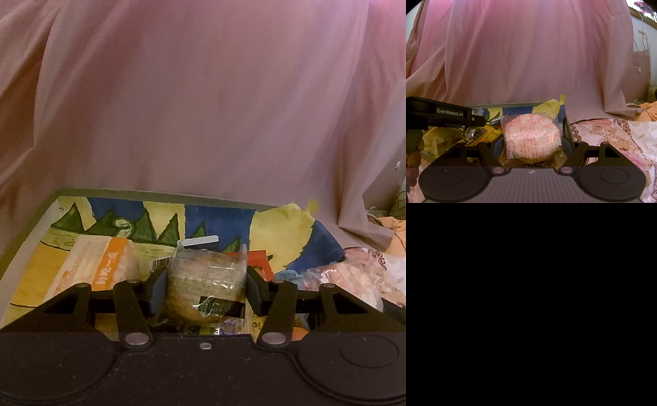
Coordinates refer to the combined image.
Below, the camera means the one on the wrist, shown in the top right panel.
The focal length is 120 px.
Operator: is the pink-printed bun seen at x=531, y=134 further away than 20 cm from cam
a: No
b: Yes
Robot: a
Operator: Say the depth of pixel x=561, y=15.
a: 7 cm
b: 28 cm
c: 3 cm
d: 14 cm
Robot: b
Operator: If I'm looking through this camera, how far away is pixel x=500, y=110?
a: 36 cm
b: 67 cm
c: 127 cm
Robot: a
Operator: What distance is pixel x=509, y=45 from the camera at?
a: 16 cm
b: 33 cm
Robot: b
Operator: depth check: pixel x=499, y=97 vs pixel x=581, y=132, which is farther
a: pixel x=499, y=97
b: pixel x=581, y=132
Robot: a
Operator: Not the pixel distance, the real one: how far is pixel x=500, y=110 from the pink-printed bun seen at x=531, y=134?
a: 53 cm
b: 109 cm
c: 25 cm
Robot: c
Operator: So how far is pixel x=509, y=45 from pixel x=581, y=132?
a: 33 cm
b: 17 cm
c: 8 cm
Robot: a
